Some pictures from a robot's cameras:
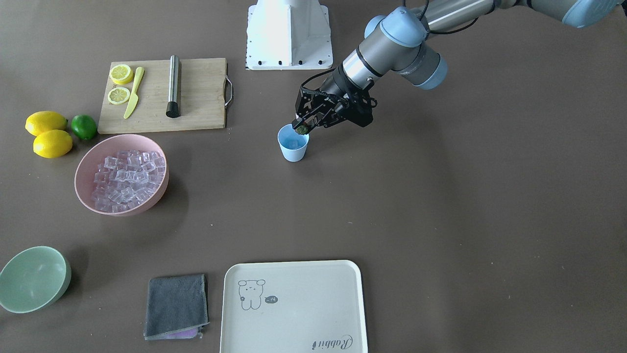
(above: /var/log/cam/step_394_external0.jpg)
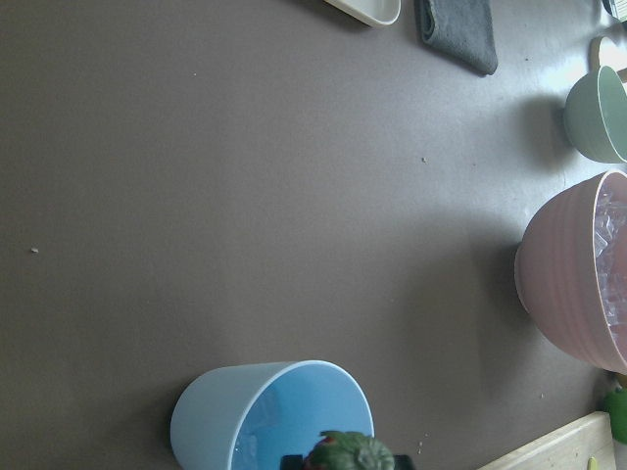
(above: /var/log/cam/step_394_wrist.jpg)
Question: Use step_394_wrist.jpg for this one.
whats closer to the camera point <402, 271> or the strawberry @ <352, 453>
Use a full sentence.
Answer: Between point <402, 271> and the strawberry @ <352, 453>, the one closer to the camera is the strawberry @ <352, 453>.

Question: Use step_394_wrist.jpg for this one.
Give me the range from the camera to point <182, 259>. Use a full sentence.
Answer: The camera sees point <182, 259> at a depth of 254 mm.

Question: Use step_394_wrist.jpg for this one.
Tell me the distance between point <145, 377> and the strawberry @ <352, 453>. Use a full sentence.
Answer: The estimated distance from the strawberry @ <352, 453> to point <145, 377> is 139 mm.

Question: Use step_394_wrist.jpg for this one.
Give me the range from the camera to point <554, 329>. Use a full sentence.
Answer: The camera is separated from point <554, 329> by 423 mm.

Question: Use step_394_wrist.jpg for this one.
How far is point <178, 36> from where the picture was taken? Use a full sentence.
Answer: Seen from the camera, point <178, 36> lies at a depth of 270 mm.

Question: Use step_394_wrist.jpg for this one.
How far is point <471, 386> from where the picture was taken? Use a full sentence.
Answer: The scene depth at point <471, 386> is 407 mm.

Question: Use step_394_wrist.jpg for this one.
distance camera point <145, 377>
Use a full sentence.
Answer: Relative to the camera, point <145, 377> sits at a depth of 232 mm.

